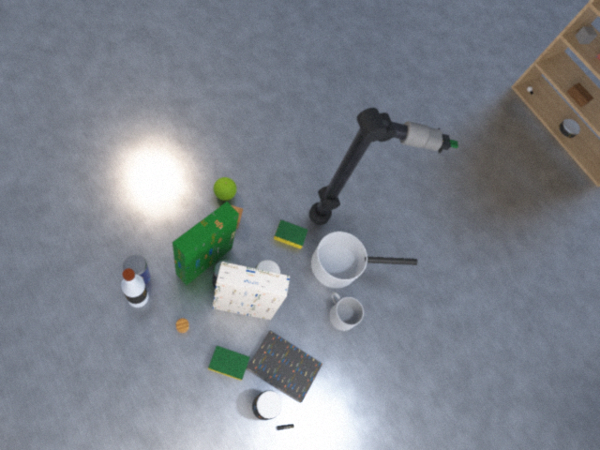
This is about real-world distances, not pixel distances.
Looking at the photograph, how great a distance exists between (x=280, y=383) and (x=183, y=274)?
1.426ft

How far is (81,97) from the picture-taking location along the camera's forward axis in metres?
1.62

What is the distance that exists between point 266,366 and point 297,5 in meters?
1.59

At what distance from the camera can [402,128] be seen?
1348 mm

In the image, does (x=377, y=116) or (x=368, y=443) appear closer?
(x=377, y=116)

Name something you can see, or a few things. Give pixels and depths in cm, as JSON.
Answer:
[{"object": "sponge", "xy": [229, 363], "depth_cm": 132.5}, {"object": "jar", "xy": [267, 405], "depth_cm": 122.7}, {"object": "book", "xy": [285, 367], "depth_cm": 135.7}, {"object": "pot", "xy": [345, 260], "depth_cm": 157.0}]

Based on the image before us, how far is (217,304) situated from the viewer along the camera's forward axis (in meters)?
1.35

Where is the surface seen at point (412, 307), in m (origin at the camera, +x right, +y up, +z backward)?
(0.385, -0.285, -1.552)

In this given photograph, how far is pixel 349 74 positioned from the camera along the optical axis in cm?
194.4

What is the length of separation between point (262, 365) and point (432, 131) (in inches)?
34.25

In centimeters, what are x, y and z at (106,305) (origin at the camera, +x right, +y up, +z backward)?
(-57.7, -23.9, -134.7)

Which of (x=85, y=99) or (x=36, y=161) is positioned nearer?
(x=36, y=161)

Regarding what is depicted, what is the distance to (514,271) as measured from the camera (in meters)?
1.70

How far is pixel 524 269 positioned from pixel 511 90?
35.75 inches

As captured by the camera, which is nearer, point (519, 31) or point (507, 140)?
point (507, 140)

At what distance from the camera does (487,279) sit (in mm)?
1662

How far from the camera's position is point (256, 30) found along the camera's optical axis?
193.7cm

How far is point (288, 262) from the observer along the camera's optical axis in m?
1.53
